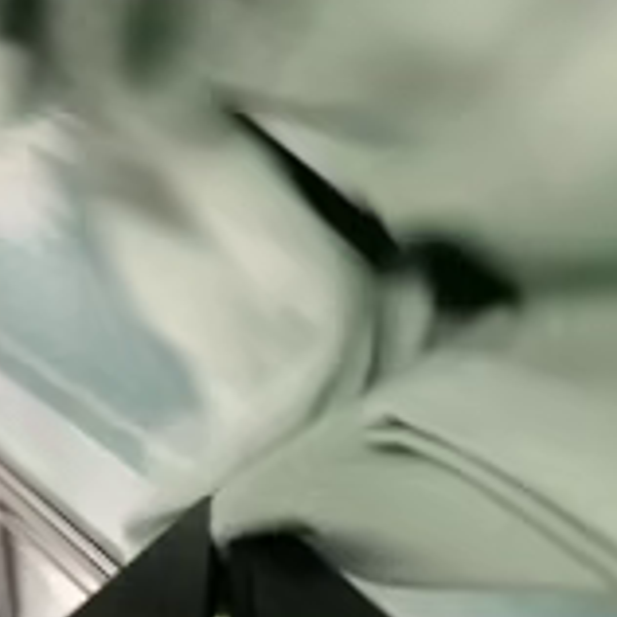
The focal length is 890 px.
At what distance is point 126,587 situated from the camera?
138 mm

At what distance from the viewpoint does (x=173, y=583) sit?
0.142m

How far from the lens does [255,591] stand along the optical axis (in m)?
0.144

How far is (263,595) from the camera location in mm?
142

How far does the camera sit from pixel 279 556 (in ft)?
0.512

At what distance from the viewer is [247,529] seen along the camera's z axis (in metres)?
0.170

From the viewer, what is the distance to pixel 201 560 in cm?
15.3

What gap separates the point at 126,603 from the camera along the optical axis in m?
0.133

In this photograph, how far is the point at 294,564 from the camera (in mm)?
153
